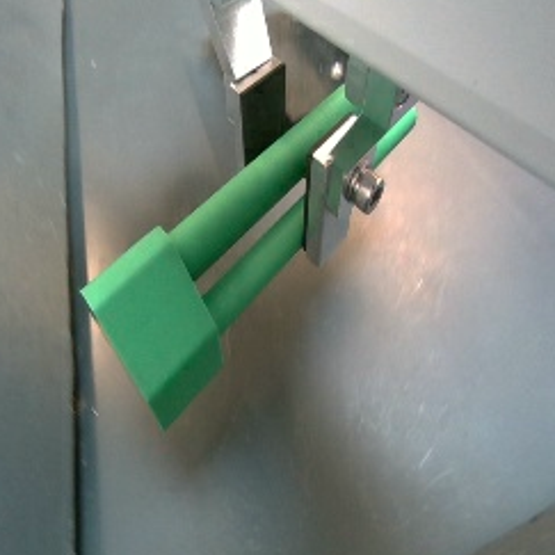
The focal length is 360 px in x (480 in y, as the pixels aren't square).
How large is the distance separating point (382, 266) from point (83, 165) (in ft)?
0.658

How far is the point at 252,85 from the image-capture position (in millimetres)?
138

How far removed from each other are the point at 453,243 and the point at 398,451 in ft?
0.326

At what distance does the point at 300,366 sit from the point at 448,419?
6.7 centimetres

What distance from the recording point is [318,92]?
26.0 centimetres

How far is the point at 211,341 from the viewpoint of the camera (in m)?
0.115

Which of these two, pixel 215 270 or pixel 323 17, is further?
pixel 215 270

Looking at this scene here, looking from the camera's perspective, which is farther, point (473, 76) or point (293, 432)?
point (293, 432)

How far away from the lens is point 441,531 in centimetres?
13.6

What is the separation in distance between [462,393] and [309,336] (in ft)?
0.236

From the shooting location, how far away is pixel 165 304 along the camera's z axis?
0.107 m

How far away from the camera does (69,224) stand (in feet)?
0.698

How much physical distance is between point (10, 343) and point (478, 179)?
0.261 meters

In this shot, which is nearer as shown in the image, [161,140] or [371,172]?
[371,172]

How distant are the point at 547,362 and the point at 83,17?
41.9 cm

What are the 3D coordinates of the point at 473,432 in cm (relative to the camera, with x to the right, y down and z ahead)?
(8.5, 5.0, 15.3)

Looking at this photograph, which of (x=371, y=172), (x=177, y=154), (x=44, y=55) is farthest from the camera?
(x=44, y=55)

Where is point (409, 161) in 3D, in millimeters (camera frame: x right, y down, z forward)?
(87, -58, 235)

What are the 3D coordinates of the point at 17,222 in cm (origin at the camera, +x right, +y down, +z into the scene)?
(-13.1, -2.1, 17.7)

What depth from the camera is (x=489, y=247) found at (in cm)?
20.0

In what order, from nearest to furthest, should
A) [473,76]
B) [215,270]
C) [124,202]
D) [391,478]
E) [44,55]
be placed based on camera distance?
[473,76] → [391,478] → [215,270] → [124,202] → [44,55]

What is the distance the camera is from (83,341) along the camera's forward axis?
0.578ft

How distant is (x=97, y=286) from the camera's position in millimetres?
101
